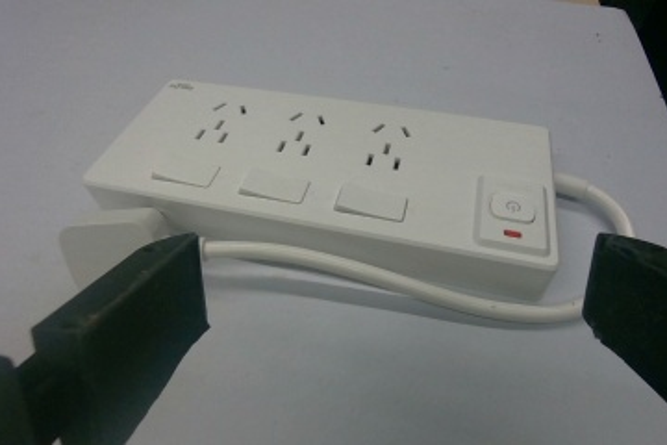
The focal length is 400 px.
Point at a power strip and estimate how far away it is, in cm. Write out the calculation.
Pixel: (408, 190)
Opposite edges: (106, 152), (555, 216)
Size in the image = sqrt((555 - 106)^2 + (216 - 152)^2) = 454 px
Real size: about 21.0 cm
Distance = focal length * real size / size in the image = 400 * 21.0 / 454 = 18.5 cm
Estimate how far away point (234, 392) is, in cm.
14.9
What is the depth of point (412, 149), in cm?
19.3
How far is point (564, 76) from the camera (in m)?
0.270
